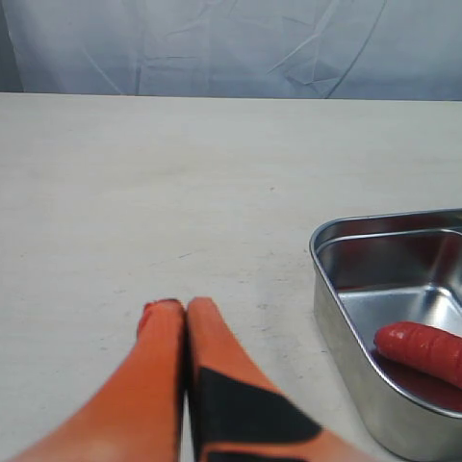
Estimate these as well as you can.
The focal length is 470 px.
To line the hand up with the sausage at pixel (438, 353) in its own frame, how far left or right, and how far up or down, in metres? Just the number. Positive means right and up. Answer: [0.152, -0.108]
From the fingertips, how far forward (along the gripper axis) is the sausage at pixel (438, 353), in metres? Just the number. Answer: 0.135
